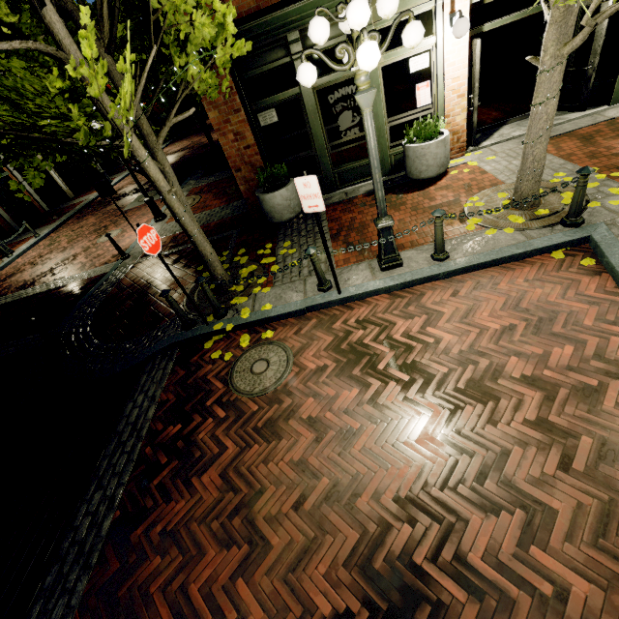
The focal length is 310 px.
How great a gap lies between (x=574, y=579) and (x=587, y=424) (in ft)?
4.33

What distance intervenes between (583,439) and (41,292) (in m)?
13.4

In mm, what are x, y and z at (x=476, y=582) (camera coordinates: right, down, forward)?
(1277, 2092, 2369)

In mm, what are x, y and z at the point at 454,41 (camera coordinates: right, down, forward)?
(3033, -5630, 6492)

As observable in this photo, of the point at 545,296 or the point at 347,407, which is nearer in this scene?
the point at 347,407

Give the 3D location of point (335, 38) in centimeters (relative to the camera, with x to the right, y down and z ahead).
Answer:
(54, -568, 648)

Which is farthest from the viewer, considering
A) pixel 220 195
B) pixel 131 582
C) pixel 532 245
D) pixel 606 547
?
pixel 220 195

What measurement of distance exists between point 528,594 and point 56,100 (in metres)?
7.77

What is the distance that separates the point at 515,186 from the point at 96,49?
244 inches

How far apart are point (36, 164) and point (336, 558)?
6.20 meters

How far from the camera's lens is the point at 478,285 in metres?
4.65

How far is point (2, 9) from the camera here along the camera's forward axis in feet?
25.0

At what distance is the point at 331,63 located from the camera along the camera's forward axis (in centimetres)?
363

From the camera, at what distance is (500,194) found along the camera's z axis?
19.8 ft

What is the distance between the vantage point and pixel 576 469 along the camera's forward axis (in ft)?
8.86

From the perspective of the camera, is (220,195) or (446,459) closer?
(446,459)

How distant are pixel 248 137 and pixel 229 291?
13.0 feet

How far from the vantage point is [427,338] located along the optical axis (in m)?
4.20

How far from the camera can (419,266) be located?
5.16 meters

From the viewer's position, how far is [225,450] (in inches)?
151

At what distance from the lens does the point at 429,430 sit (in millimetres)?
3297

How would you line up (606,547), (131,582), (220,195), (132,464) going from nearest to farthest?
(606,547) < (131,582) < (132,464) < (220,195)

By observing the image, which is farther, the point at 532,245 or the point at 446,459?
the point at 532,245
